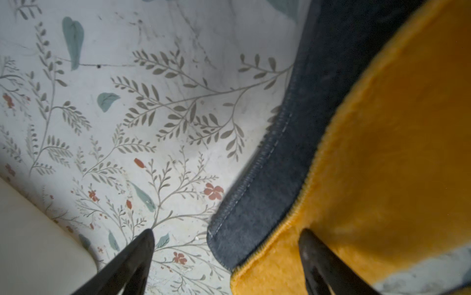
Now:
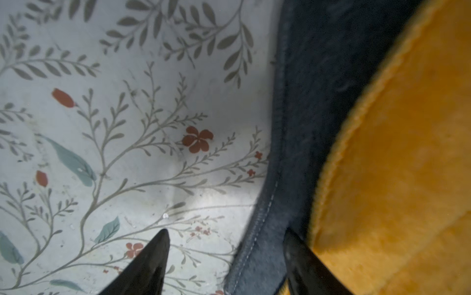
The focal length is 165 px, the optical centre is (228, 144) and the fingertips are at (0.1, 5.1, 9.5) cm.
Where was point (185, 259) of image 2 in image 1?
[212, 272]
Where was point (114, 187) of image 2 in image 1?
[165, 214]
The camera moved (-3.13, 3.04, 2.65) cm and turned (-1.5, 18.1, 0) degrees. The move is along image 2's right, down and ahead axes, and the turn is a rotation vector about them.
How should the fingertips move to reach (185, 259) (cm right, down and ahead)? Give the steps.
In image 1: (212, 272)
Lens distortion: small
Without the rotation = (212, 272) rotated by (1.5, -18.1, 0) degrees = (157, 276)
Parallax in x = 157 - 185 = -28 px
Pixels from centre = 157 - 228 = -71 px
Depth = (focal length * move right - pixels from centre * move ahead) / parallax = (165 * (-3.13) - (-71) * 2.65) / (-28) = (-516.45 - (-188.15)) / (-28) = -328.3 / (-28) = 11.7 cm
Right of the camera ~ -3.0 cm
Down from the camera ~ 7.6 cm
Offset = (right, down, depth) - fingertips = (-3.0, 7.6, 11.7) - (0.1, 5.1, 9.5) = (-3.1, 2.5, 2.2) cm
Is that point where the fingertips would close? no
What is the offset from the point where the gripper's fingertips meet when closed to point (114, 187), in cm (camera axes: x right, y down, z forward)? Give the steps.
In image 1: (165, 214)
Lens distortion: small, but non-square pixels can throw off triangulation
Depth by eye ~ 9.5 cm
Right of the camera ~ -6.5 cm
Down from the camera ~ 2.3 cm
Offset = (right, down, depth) - fingertips = (-6.5, 2.3, 9.5) - (0.1, 5.1, 9.5) = (-6.6, -2.8, 0.0) cm
Is that point where the fingertips would close? no
